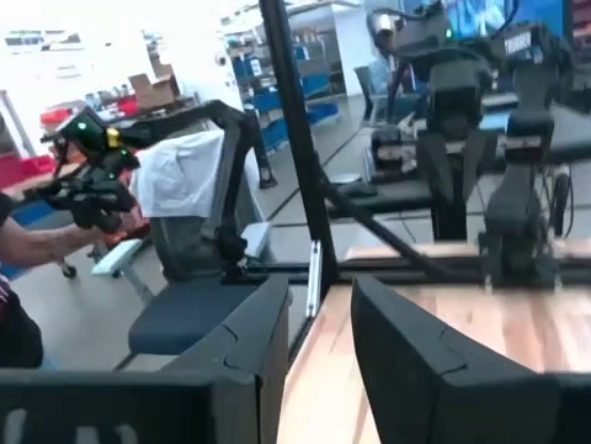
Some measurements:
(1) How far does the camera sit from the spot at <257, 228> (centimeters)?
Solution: 155.5 cm
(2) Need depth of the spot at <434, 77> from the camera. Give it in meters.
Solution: 0.454 m
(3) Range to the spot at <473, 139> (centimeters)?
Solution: 44.4 cm
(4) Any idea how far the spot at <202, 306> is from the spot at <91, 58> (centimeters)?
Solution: 452.5 cm
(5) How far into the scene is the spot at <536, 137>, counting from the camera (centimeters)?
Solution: 44.2 cm
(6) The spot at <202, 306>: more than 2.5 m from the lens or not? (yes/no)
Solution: no
